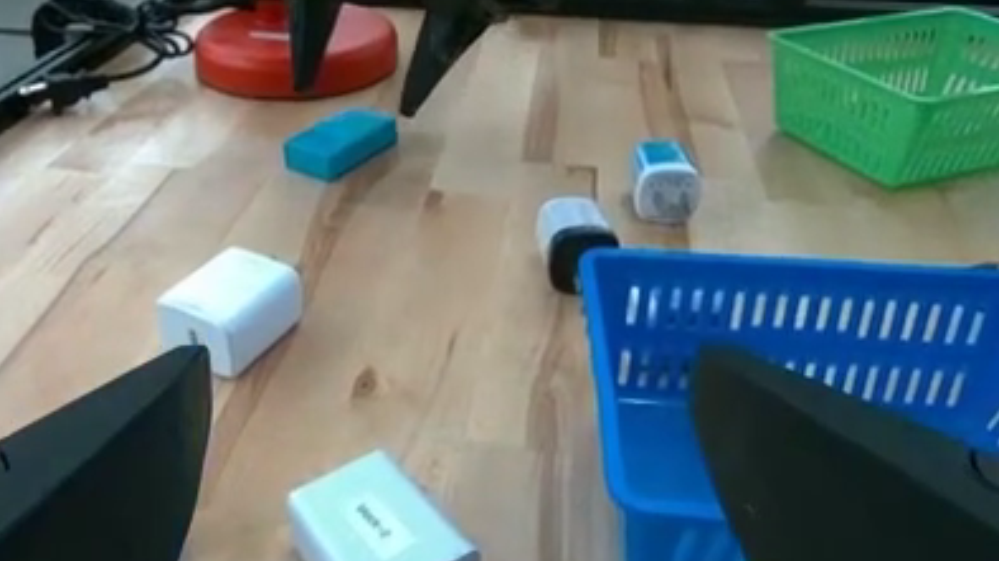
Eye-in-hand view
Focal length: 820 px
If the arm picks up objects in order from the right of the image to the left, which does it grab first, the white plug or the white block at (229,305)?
the white plug

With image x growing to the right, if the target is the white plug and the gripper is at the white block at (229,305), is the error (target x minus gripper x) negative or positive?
positive

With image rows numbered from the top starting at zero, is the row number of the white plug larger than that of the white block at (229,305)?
yes

